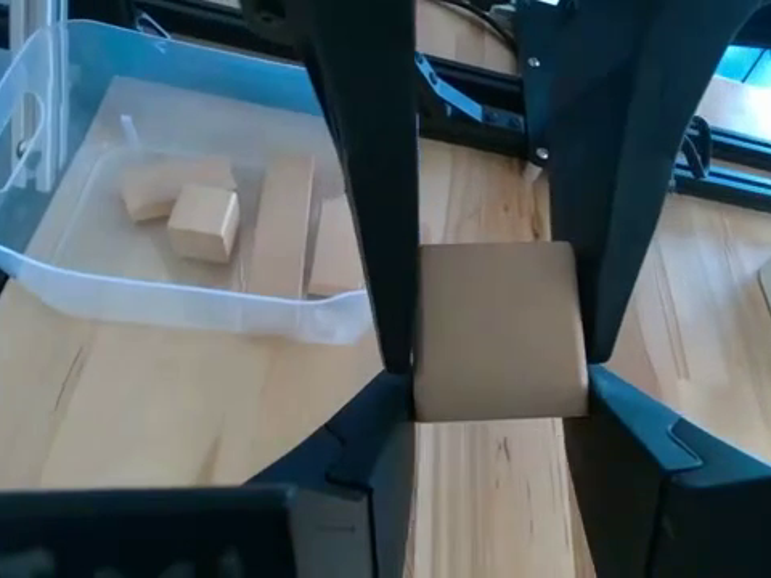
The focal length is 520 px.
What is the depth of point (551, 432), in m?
0.312
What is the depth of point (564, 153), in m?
0.108
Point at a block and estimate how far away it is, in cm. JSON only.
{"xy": [500, 323], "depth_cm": 8.8}
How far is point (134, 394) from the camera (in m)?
0.263
